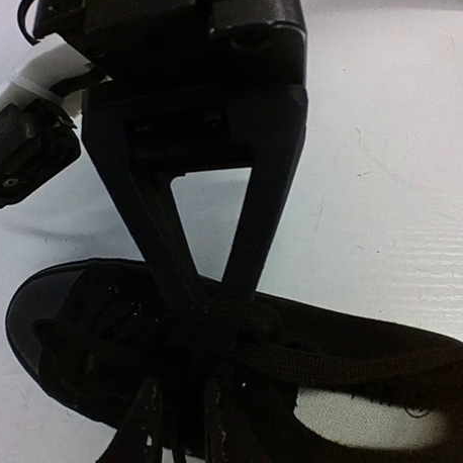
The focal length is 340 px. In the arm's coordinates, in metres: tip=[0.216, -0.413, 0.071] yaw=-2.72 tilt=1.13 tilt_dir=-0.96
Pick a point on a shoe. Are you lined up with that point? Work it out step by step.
Shoe: pixel (267, 379)
Spot straight below the gripper: (197, 391)
Gap right in the picture ≈ 0.022 m
Gap up in the picture ≈ 0.002 m
Picture right, in the arm's axes = (cos(yaw), sin(yaw)) = (cos(-2.72), sin(-2.72)) = (-0.912, -0.409)
Picture up, in the arm's axes = (-sin(yaw), cos(yaw)) = (0.409, -0.912)
Move = gap right × picture right + gap up × picture up = 0.022 × (-0.912, -0.409) + 0.002 × (0.409, -0.912) = (-0.019, -0.011) m
Goal = tip + move = (0.216, -0.413) + (-0.019, -0.011) = (0.197, -0.424) m
Length of the move = √((-0.019)² + (-0.011)²) = 0.022 m
Lined up (within 0.02 m)? 0.022 ≥ 0.02, so no
